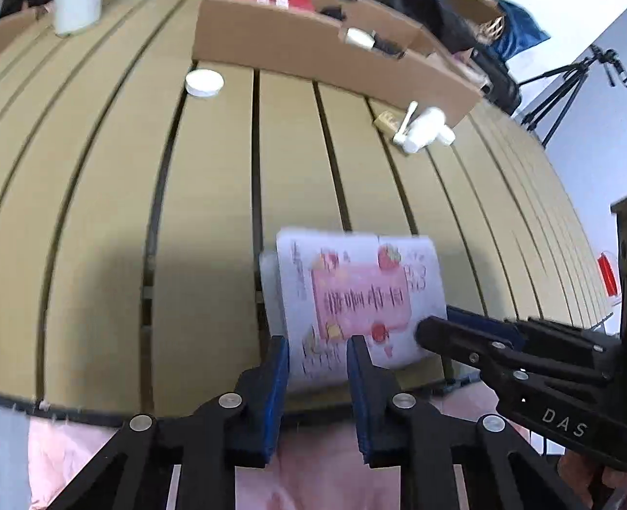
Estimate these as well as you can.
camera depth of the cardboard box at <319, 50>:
0.227m.
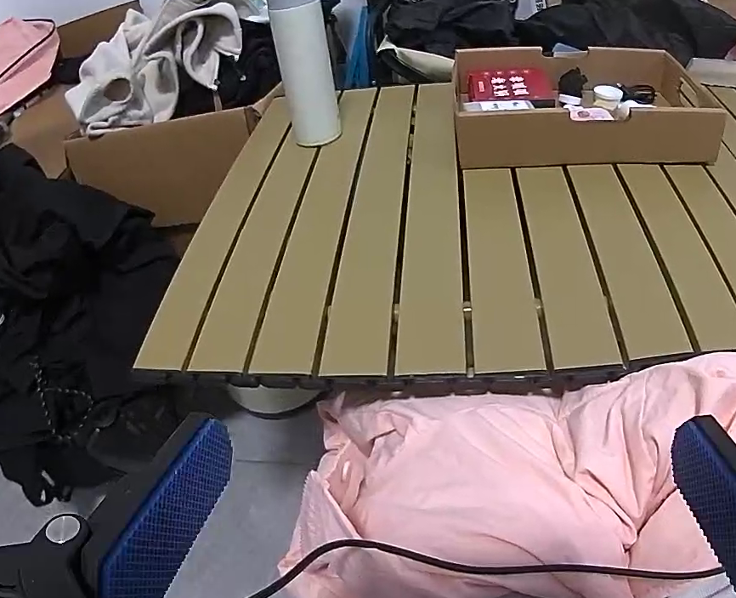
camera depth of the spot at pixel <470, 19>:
0.801m.
